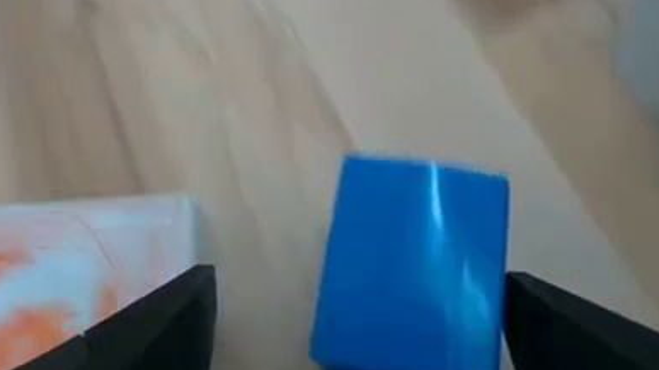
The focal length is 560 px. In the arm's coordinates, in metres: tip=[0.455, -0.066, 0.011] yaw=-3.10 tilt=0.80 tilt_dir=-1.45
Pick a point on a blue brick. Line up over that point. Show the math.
Blue brick: pixel (414, 297)
Going straight down, the gripper lands at: (362, 290)
Offset right in the image ≈ 0.009 m
Offset up in the image ≈ -0.004 m
Image right, in the arm's axes = (cos(yaw), sin(yaw)) = (cos(-3.10), sin(-3.10)) = (-0.999, -0.042)
Image up, in the arm's axes = (-sin(yaw), cos(yaw)) = (0.042, -0.999)
Move = offset right × image right + offset up × image up = 0.009 × (-0.999, -0.042) + (-0.004) × (0.042, -0.999) = (-0.009, 0.004) m
New position = tip + move = (0.455, -0.066) + (-0.009, 0.004) = (0.446, -0.062) m
Distance to move = √((-0.009)² + 0.004²) = 0.010 m
Already lined up (within 0.02 m)? 0.010 < 0.02, so yes
